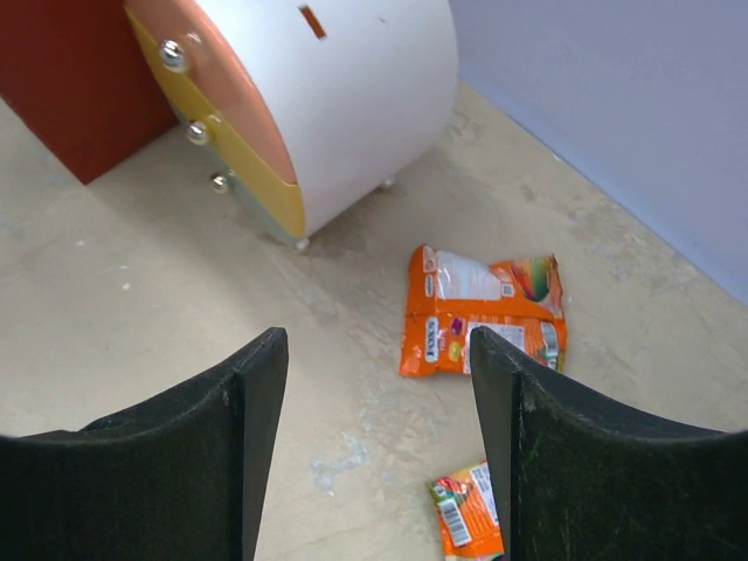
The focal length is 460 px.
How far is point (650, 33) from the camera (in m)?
0.427
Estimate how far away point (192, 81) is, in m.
0.336
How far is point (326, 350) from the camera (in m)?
0.458
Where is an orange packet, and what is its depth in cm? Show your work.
Pixel: (479, 310)
Opposite edges: (405, 310), (565, 323)
Size in pixels = √((565 − 405)² + (323 − 310)²) = 161 px
Physical size ≈ 16.4 cm
Depth = focal length × physical size ÷ size in pixels = 460 × 16.4 ÷ 161 = 46.9 cm
